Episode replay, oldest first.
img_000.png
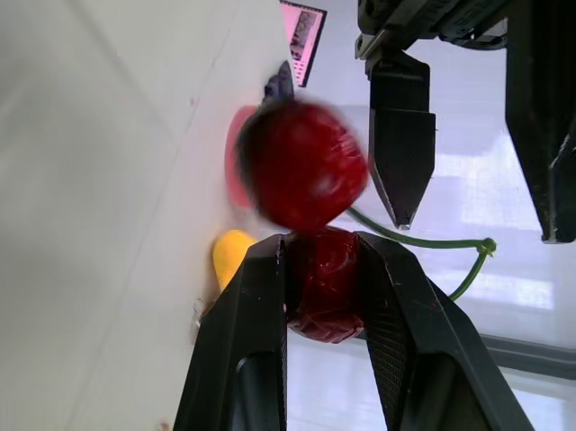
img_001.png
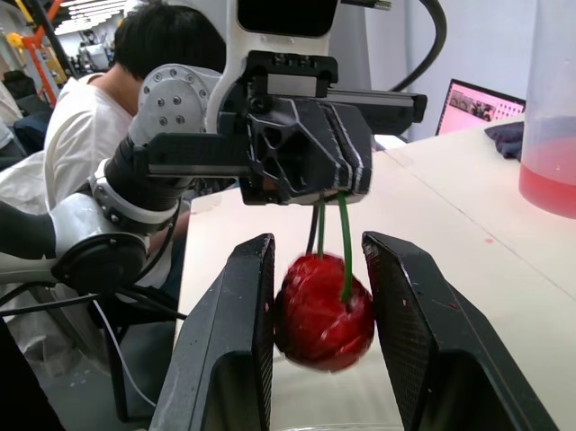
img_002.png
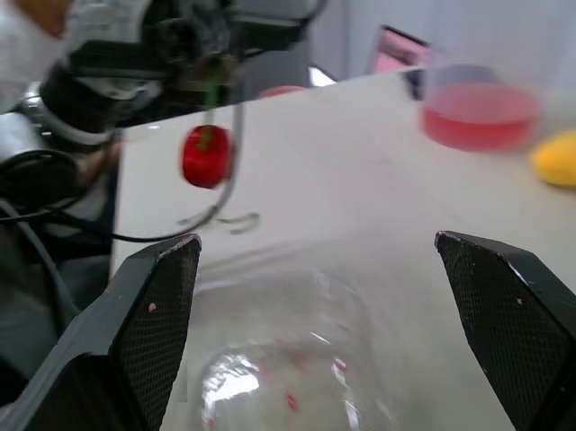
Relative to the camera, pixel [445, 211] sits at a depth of 41 cm.
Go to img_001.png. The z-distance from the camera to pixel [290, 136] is 9 cm.
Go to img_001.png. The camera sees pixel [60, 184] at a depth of 72 cm.
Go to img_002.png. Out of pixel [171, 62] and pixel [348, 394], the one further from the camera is pixel [348, 394].
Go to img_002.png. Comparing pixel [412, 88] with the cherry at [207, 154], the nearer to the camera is the cherry at [207, 154].
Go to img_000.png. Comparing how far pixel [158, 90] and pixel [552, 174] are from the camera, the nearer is pixel [552, 174].
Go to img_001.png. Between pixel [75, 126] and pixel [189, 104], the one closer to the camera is pixel [189, 104].
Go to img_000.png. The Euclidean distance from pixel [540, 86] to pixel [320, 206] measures 6 cm.
